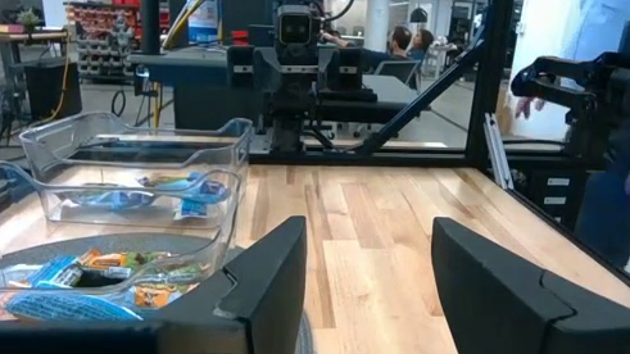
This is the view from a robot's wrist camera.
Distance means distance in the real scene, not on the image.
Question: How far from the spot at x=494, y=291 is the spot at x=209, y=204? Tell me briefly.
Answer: Roughly 20.0 in in a straight line.

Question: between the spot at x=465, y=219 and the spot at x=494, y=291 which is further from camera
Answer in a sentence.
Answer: The spot at x=465, y=219 is further.

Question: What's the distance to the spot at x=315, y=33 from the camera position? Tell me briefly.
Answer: Roughly 22.1 in.

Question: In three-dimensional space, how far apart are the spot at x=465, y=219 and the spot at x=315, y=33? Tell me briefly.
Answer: Straight line: 12.7 in.

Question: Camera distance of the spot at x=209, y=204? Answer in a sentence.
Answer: Its depth is about 21.7 in.

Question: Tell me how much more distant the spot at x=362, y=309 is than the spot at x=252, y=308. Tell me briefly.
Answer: About 12.4 in.

